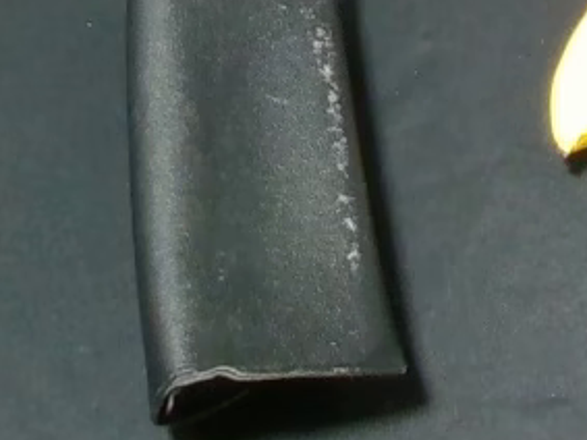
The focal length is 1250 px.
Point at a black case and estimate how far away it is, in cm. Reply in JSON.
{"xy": [260, 264], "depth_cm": 36.5}
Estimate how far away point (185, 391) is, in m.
0.342
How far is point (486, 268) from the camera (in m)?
0.400
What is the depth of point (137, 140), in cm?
38.6
